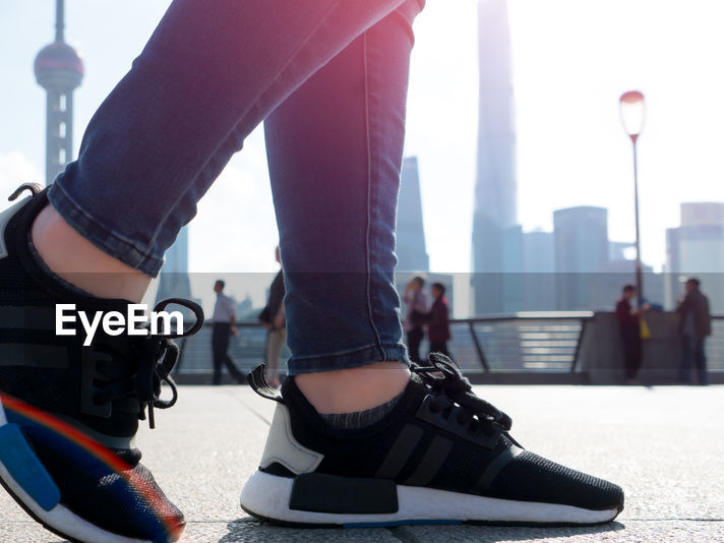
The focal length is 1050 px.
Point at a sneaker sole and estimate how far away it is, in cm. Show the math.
Pixel: (413, 507)
Edge pixels: (241, 499), (615, 516)
Size in the image = sqrt((615 - 241)^2 + (516 - 499)^2) = 374 px
Real size: about 28.3 cm
Depth = focal length * real size / size in the image = 1050 * 28.3 / 374 = 79.5 cm
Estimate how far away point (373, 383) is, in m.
0.817
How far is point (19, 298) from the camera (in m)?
0.693
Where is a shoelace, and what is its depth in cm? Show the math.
Pixel: (154, 367)
Edge pixels: (139, 419), (191, 300)
Size in the image = sqrt((191 - 139)^2 + (419 - 300)^2) = 130 px
Real size: about 8.8 cm
Depth = focal length * real size / size in the image = 1050 * 8.8 / 130 = 71.1 cm
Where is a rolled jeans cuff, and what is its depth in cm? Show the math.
Pixel: (348, 359)
Edge pixels: (288, 367), (405, 351)
Size in the image = sqrt((405 - 288)^2 + (367 - 351)^2) = 118 px
Real size: about 9.2 cm
Depth = focal length * real size / size in the image = 1050 * 9.2 / 118 = 81.9 cm
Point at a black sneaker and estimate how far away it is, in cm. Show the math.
Pixel: (414, 463)
Edge pixels: (265, 453), (619, 489)
Size in the image = sqrt((619 - 265)^2 + (489 - 453)^2) = 356 px
Real size: about 27.0 cm
Depth = focal length * real size / size in the image = 1050 * 27.0 / 356 = 79.6 cm
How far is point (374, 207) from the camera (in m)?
0.845
